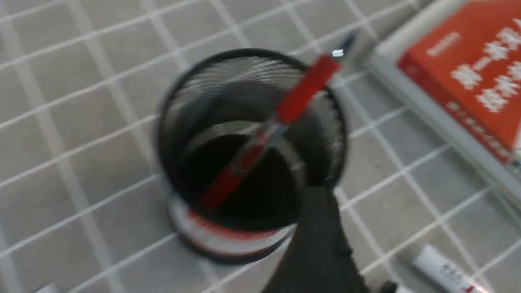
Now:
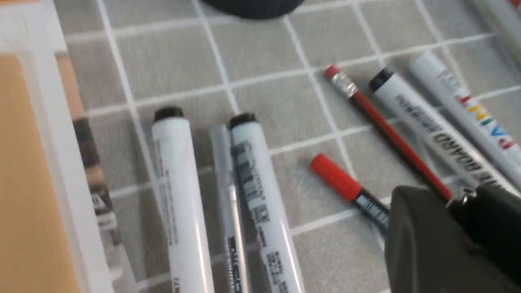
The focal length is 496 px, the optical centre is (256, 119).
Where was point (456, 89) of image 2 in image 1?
[460, 280]
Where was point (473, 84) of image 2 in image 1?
[477, 255]
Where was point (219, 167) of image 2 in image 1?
out of view
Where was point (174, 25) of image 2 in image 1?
out of view
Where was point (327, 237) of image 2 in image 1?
out of view
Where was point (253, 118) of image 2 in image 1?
out of view
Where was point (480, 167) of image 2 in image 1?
out of view
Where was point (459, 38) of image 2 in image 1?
[456, 206]
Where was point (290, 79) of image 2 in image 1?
out of view
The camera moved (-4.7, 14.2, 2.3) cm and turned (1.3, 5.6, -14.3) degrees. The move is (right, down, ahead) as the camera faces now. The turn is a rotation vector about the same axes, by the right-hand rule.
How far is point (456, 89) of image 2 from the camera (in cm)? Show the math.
Match in image 1: (460, 280)
Lens distortion: small
Corrected for the turn = (460, 280) rotated by (-1.3, -5.6, 14.3) degrees = (362, 326)
Parallax in y = 326 - 89 = 237 px
Pixels from centre = 326 - 119 = 207 px
Depth = (focal length · move down - pixels from centre · move ahead) / parallax = (496 · 14.2 - 207 · 2.3) / 237 = (7043.2 - 476.1) / 237 = 6567.1 / 237 = 27.7 cm
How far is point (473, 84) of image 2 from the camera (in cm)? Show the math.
Match in image 1: (477, 255)
Lens distortion: small
Corrected for the turn = (477, 255) rotated by (-1.3, -5.6, 14.3) degrees = (383, 306)
Parallax in y = 306 - 84 = 222 px
Pixels from centre = 306 - 119 = 187 px
Depth = (focal length · move down - pixels from centre · move ahead) / parallax = (496 · 14.2 - 187 · 2.3) / 222 = (7043.2 - 430.1) / 222 = 6613.1 / 222 = 29.8 cm
